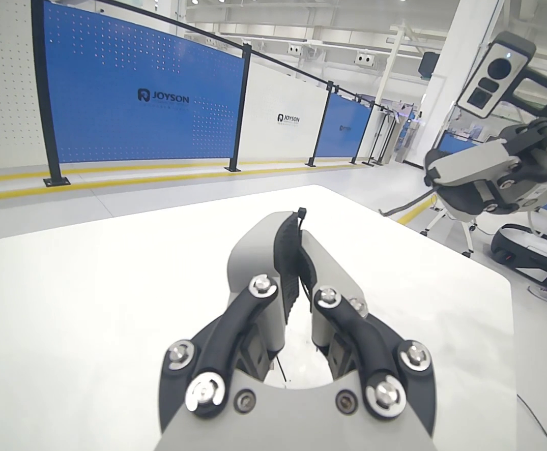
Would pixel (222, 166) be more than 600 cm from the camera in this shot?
no

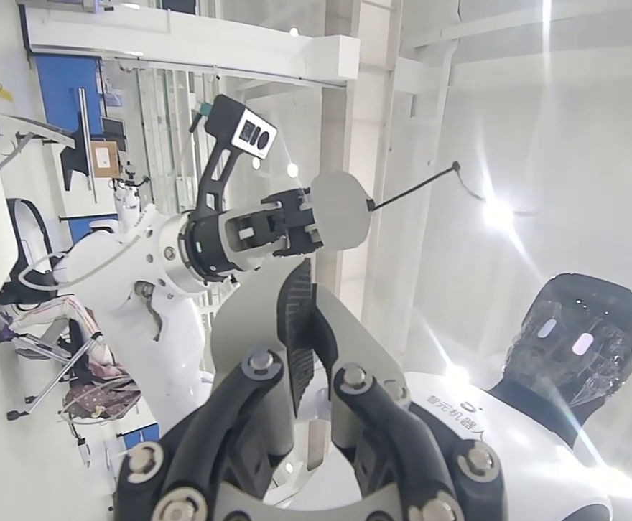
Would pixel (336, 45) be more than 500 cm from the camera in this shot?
no

